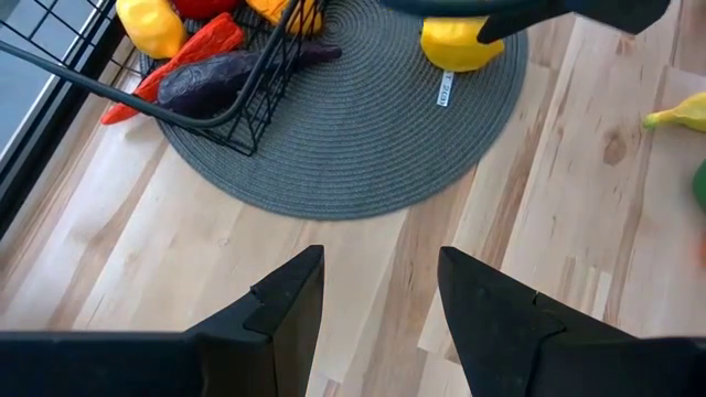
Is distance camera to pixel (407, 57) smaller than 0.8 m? yes
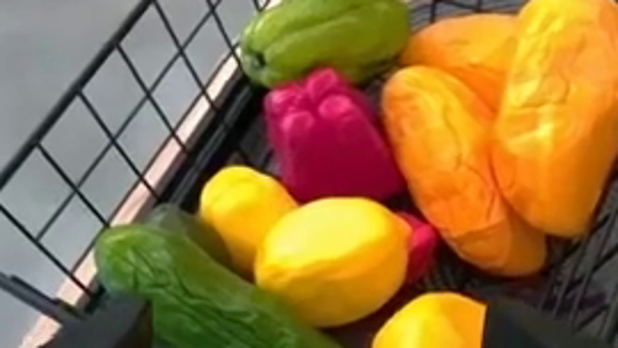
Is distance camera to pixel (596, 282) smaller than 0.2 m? no
